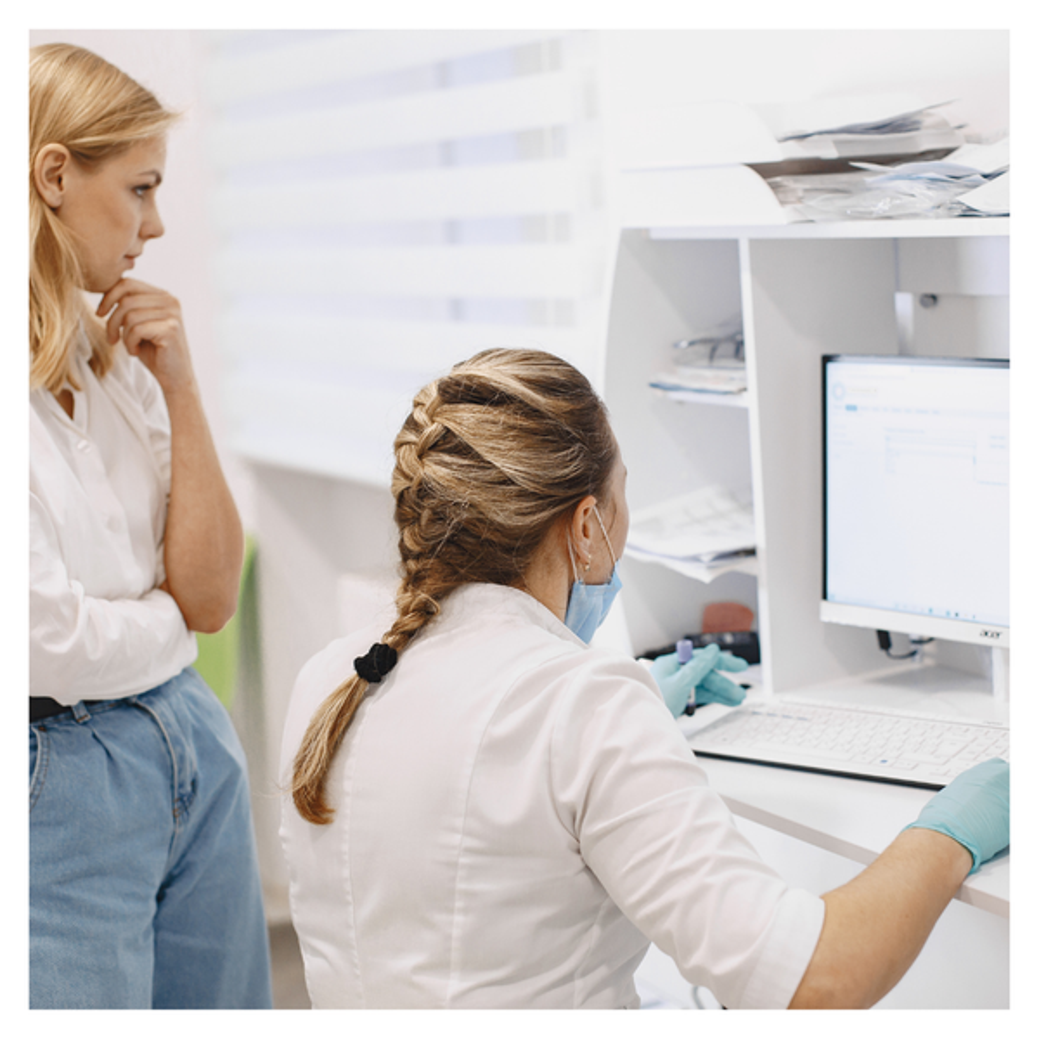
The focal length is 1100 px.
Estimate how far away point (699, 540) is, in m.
1.640
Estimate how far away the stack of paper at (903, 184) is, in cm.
126.0
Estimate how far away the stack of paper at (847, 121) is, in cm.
133.5
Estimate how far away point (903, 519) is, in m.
1.430
